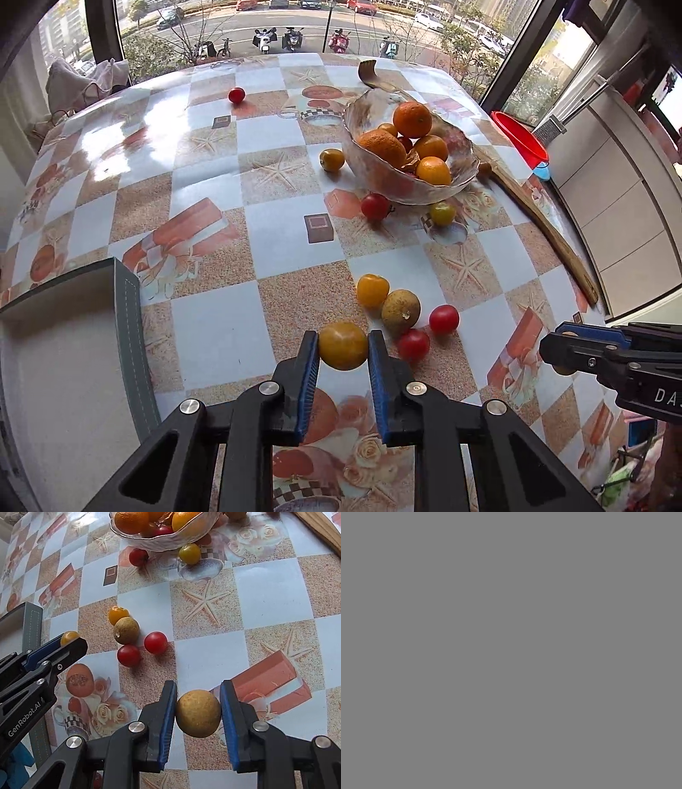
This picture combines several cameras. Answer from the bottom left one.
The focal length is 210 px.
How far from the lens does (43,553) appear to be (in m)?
0.322

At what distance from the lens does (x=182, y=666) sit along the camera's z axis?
0.627 ft

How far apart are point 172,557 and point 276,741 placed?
0.201 meters

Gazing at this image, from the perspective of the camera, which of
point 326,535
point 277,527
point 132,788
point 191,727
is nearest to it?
point 132,788

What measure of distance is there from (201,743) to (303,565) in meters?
0.192

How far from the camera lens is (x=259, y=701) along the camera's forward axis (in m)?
0.161

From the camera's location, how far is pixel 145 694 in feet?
0.663

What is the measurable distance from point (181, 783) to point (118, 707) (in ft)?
0.334

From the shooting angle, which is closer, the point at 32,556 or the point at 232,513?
the point at 232,513

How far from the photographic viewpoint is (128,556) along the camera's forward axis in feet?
0.697

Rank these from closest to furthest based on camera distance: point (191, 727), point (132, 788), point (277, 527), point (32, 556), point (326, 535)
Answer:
point (132, 788) < point (191, 727) < point (326, 535) < point (277, 527) < point (32, 556)

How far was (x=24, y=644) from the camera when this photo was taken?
0.821 feet

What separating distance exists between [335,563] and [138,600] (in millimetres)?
208

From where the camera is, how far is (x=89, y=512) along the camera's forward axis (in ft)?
0.933

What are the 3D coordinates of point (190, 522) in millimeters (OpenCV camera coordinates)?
(14, -106, 151)

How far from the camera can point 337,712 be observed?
13.2 cm

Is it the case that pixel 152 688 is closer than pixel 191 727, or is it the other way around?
pixel 191 727

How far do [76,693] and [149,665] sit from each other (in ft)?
0.363

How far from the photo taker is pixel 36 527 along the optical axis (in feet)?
1.220

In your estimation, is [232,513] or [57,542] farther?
[57,542]

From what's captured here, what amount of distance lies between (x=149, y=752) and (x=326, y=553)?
219 millimetres

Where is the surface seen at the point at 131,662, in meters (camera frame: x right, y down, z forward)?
(-0.037, 0.011, 0.196)

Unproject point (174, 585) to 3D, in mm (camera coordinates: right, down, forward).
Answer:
(3, -65, 204)
